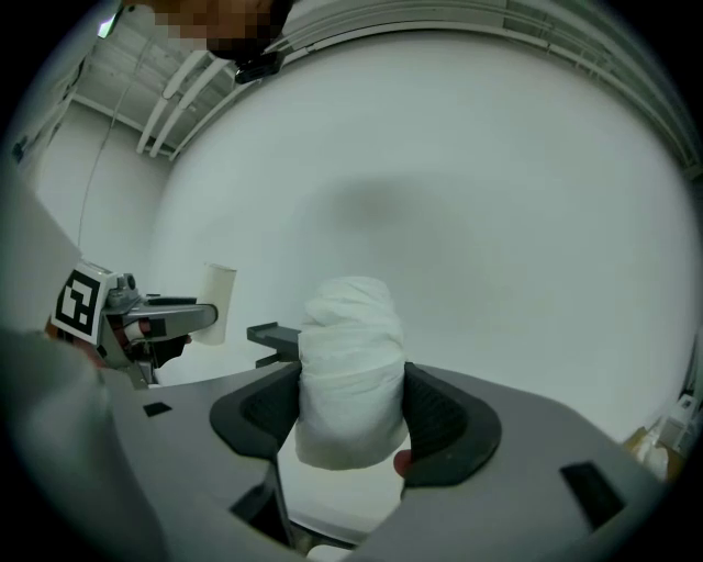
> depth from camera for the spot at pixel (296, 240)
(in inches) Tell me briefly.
About 14.2 inches.
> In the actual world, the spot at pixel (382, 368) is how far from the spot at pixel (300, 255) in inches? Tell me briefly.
Estimated: 12.2 inches.
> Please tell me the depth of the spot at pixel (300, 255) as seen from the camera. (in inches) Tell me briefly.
13.9 inches or so.
